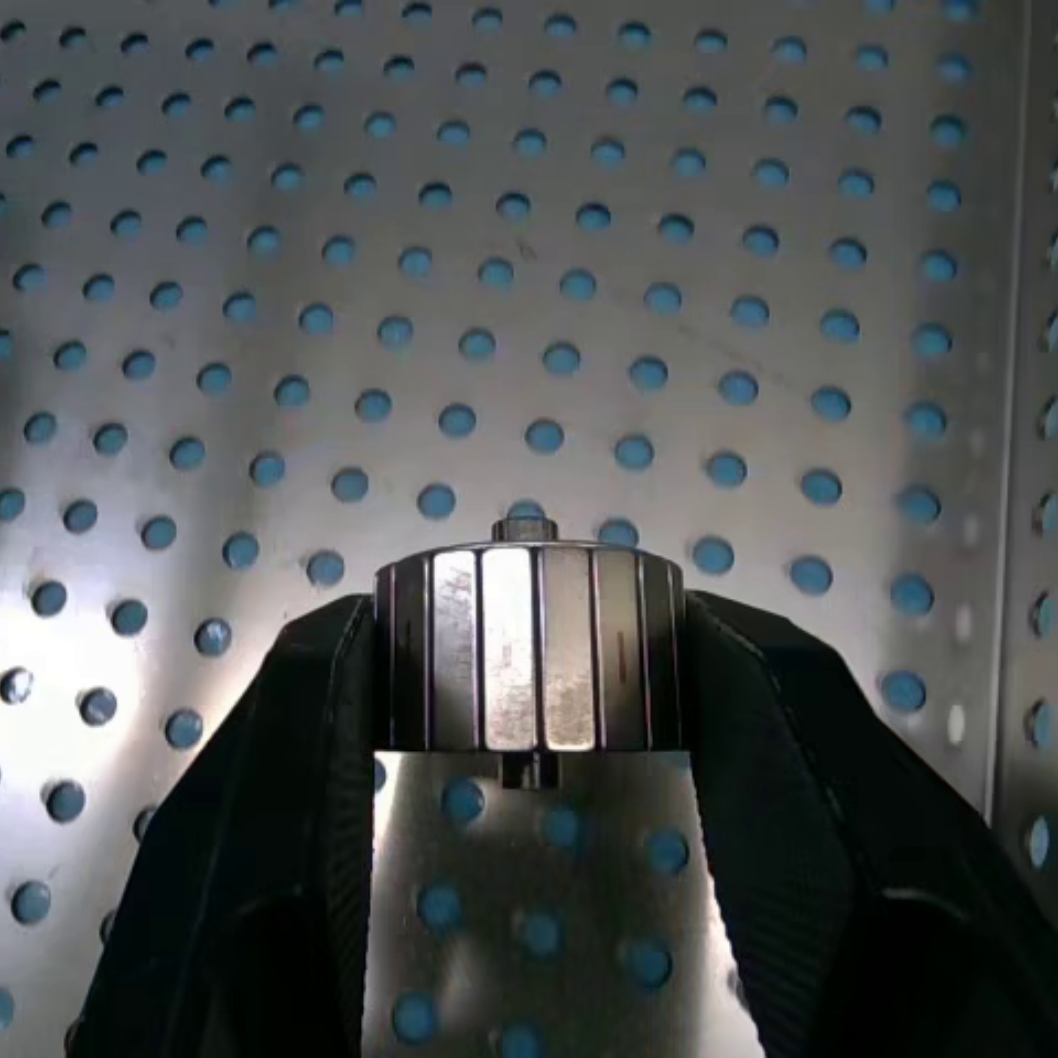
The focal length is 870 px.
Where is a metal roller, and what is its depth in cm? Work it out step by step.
Position in the image: (532, 649)
Endpoints: (381, 650), (676, 654)
Apparent span = sqrt((676 - 381)^2 + (654 - 650)^2) = 295 px
Actual span ≈ 3.2 cm
Distance from the camera = focal length * actual span / apparent span = 870 * 3.2 / 295 = 9.4 cm
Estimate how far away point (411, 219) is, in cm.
16.8
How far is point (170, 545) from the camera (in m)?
0.156
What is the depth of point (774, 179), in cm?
16.4
